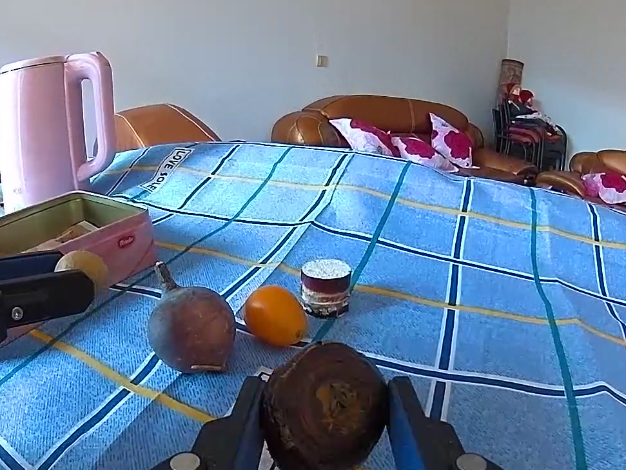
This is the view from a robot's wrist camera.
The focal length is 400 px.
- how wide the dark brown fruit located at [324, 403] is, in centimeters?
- 3.8 cm
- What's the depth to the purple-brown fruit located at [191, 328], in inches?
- 7.4 in
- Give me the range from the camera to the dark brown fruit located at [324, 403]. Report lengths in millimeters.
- 104 mm
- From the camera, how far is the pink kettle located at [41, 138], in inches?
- 15.0 in
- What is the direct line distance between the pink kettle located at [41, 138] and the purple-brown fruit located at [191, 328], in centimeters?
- 40.4 cm
